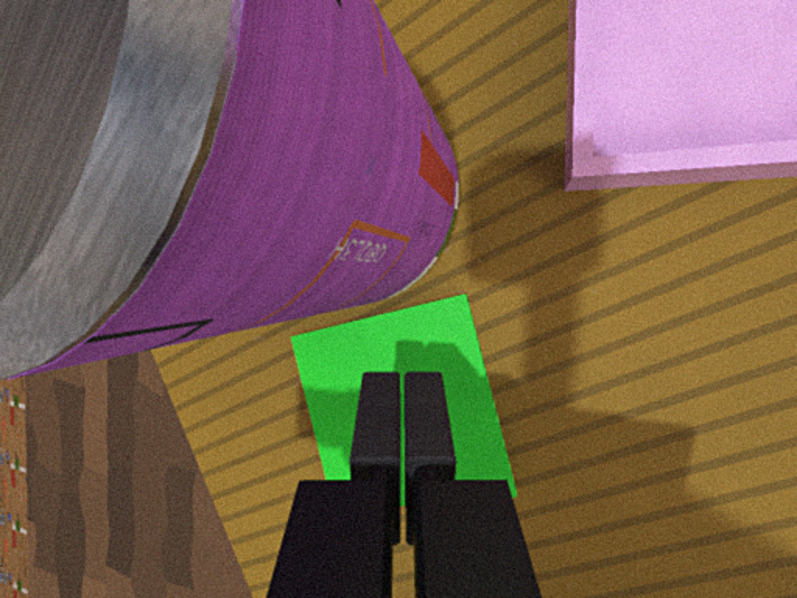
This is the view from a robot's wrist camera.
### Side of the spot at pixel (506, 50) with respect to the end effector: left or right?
right

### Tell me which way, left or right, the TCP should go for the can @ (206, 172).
left

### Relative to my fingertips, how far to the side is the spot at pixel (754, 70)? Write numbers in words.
right by ninety-one millimetres

